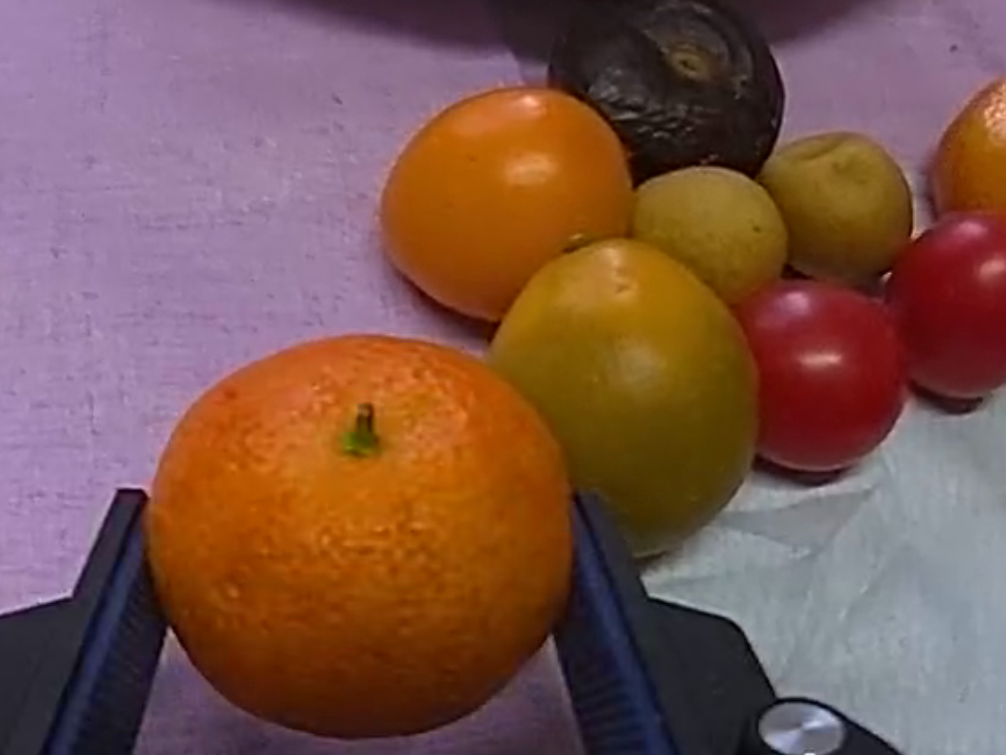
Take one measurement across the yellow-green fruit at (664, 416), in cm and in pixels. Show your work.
Actual span ≈ 3.9 cm
Edge pixels: (558, 260), (725, 506)
Apparent span = sqrt((725 - 558)^2 + (506 - 260)^2) = 297 px
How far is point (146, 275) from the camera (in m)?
0.175
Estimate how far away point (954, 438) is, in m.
0.162
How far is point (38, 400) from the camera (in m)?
0.160
